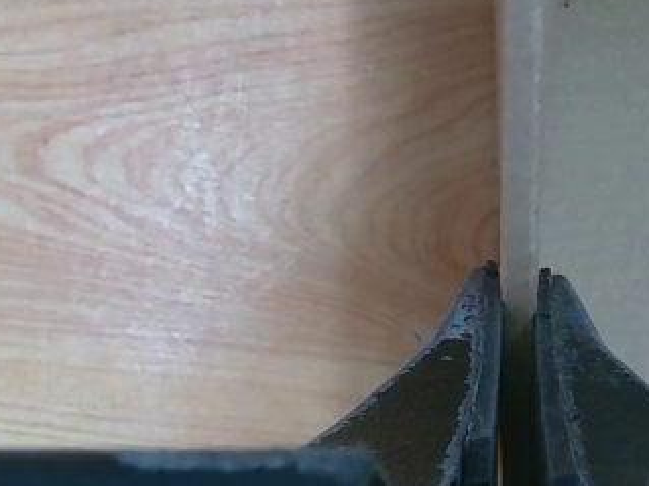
the surface at [344, 35] camera distance (centimetres): 17.5
the surface at [208, 301] observed depth (centimetres): 18.8
farther one between the surface at [15, 369] and the surface at [509, 291]: surface at [15, 369]
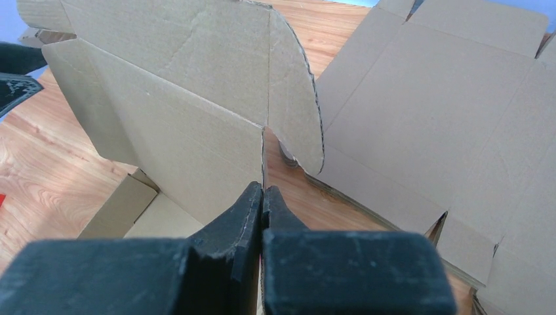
the surface at [297, 209] camera distance (centimetres): 38.1
the surface at [366, 172] observed depth (centimetres): 36.4
farther one between the surface at [452, 275] and the surface at [440, 16]: surface at [440, 16]
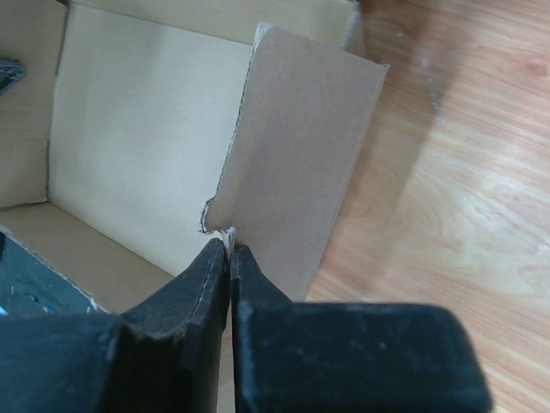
the surface at [324, 179] camera distance (centimetres): 17.0
the surface at [125, 237] observed depth (centimetres): 29.9
farther one between the surface at [376, 209] and the surface at [265, 297]: surface at [376, 209]
